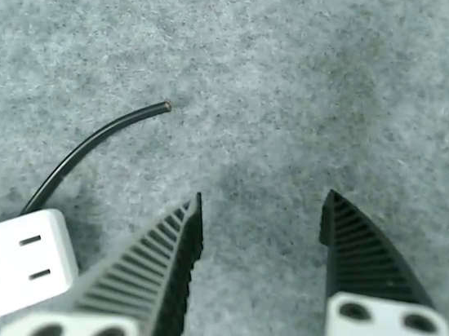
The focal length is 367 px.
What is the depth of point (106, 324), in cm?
7.0
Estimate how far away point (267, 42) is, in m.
0.15
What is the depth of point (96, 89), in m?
0.14
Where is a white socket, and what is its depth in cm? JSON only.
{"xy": [18, 263], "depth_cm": 11.3}
